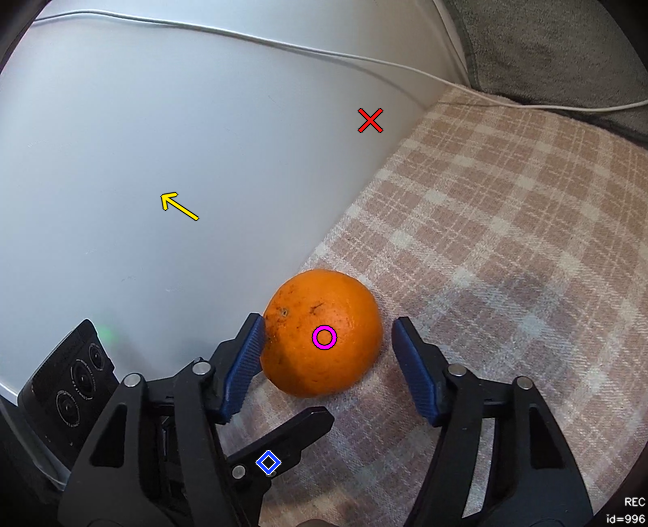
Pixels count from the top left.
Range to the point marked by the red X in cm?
17.5 centimeters
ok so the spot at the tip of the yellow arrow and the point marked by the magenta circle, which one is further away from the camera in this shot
the spot at the tip of the yellow arrow
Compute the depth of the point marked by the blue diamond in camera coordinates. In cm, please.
7.4 centimeters
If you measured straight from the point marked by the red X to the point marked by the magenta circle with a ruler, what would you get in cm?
16.3 centimeters
